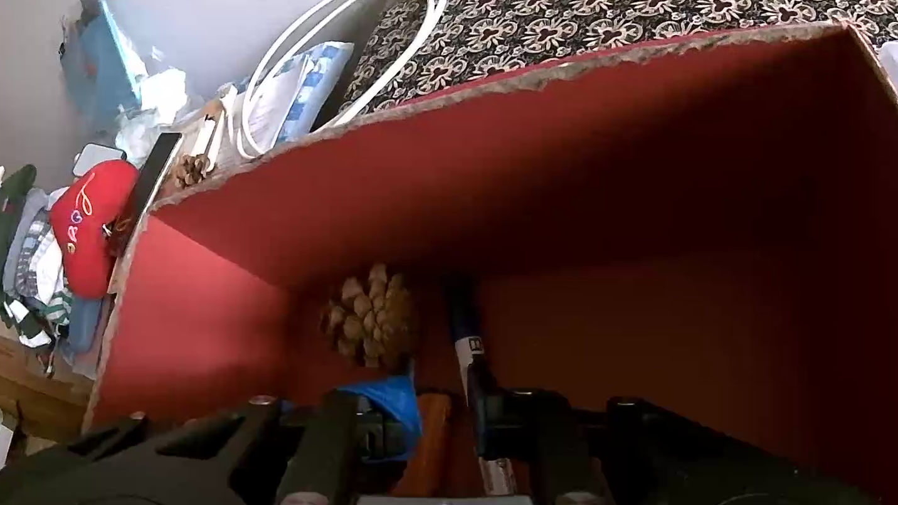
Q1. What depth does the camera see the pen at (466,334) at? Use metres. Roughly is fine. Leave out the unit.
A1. 0.22

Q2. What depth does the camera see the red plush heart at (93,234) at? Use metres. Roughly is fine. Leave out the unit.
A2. 0.48

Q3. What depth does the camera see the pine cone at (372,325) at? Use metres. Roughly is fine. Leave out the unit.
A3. 0.20

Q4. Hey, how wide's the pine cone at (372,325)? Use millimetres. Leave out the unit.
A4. 47

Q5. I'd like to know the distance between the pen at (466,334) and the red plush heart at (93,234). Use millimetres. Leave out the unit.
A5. 535

